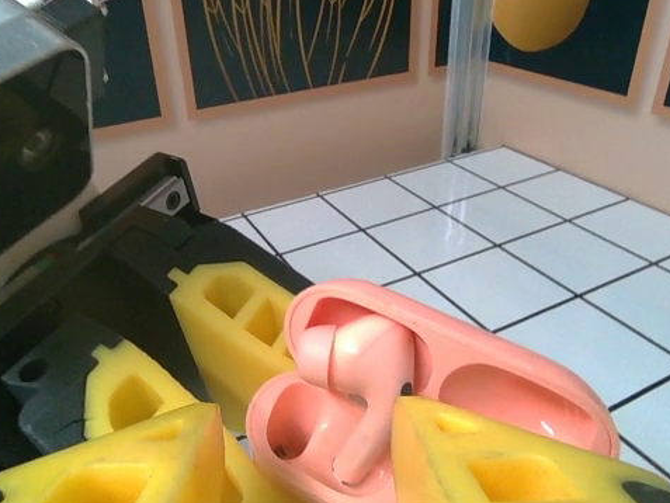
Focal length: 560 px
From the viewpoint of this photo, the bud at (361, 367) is 4 inches away.
